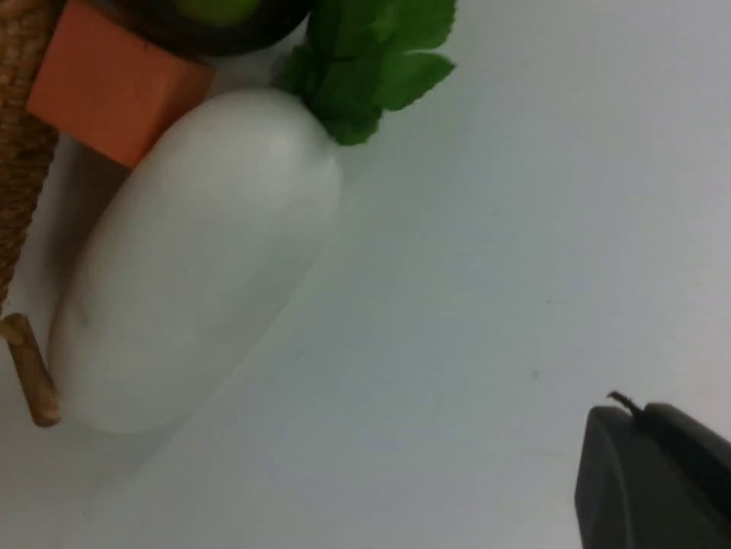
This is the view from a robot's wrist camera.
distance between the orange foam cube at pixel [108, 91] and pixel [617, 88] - 152 mm
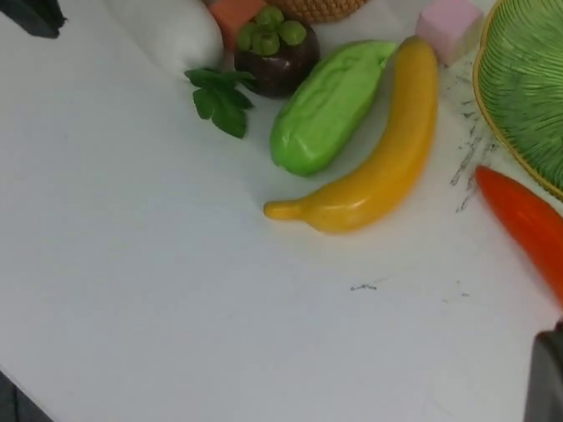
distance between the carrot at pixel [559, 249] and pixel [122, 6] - 366 mm
